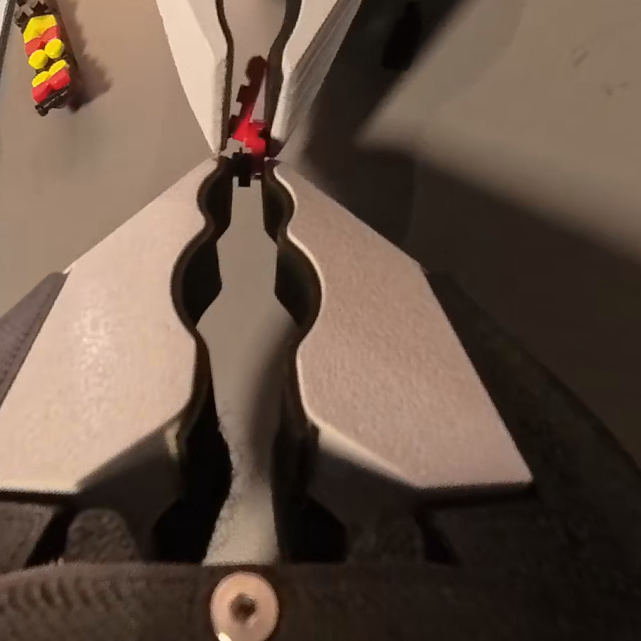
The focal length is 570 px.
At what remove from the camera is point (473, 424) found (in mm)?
78

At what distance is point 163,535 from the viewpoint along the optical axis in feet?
0.504

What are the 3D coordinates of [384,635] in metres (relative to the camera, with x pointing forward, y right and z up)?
(0.055, 0.005, -0.026)

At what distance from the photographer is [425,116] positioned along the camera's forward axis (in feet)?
0.533

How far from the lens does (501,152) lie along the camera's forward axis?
0.154 metres

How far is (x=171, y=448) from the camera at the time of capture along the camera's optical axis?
0.232 feet

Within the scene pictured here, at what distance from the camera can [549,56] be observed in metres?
0.157

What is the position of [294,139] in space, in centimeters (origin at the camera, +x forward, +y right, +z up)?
(17.2, -1.0, 5.9)

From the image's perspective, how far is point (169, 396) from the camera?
0.075 meters

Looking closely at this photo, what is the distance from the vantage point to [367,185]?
6.40 inches

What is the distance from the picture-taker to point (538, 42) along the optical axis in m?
0.159
